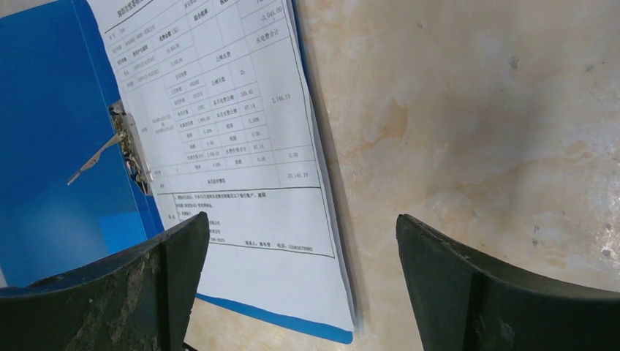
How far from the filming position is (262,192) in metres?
0.235

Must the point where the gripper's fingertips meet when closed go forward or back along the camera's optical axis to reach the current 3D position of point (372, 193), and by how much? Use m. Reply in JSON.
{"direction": "forward", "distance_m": 0.038}

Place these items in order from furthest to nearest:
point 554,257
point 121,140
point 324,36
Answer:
point 121,140 > point 324,36 > point 554,257

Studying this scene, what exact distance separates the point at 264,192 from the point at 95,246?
309 millimetres

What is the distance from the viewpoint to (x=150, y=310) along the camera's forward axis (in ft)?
0.303

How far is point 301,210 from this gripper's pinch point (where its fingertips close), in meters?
0.070

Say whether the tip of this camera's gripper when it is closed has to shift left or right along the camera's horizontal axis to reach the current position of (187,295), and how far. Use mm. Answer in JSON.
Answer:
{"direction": "left", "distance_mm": 43}

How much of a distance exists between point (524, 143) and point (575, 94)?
2.5cm

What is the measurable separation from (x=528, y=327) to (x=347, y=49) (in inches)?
5.90

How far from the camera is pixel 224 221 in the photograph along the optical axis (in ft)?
0.886

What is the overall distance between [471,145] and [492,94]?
0.024 meters

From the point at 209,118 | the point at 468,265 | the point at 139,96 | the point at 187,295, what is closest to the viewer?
the point at 468,265

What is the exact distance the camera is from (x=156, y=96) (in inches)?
10.80

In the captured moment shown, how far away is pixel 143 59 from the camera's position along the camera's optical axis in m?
0.270

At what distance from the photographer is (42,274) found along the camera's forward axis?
16.49 inches

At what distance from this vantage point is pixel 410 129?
0.165m

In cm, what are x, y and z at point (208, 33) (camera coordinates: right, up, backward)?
(-7.2, 10.1, -22.0)

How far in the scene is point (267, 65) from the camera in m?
0.200

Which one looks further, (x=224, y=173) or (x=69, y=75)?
(x=69, y=75)

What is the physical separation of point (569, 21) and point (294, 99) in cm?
13.4

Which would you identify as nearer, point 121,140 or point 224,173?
point 224,173

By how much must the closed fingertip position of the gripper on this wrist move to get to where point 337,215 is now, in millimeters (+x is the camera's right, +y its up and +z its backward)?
(22, -4, -57)

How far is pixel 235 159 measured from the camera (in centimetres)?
24.1

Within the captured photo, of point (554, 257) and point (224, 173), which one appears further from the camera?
point (224, 173)

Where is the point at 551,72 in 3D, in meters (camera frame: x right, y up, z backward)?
(0.099, 0.043, -0.128)

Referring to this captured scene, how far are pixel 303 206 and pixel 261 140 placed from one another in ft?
0.179

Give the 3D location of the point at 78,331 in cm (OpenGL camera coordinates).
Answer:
(-4.7, -3.1, -6.4)
